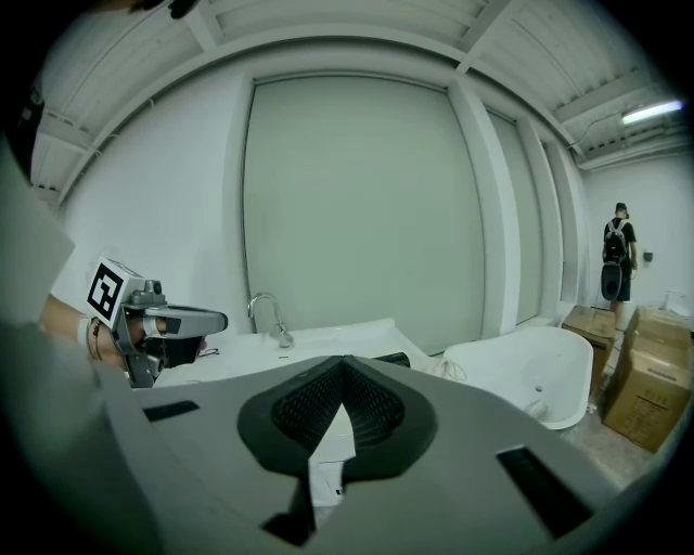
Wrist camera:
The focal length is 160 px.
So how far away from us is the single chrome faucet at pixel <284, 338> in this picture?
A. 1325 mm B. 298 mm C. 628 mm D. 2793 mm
C
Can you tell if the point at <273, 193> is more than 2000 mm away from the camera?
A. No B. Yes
A
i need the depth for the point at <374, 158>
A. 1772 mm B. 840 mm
B
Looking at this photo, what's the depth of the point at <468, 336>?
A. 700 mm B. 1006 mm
B
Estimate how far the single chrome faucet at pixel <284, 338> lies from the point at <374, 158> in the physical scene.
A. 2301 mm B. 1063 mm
B
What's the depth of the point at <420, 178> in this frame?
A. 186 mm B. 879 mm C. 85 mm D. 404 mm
B
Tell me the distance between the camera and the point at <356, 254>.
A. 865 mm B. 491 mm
A
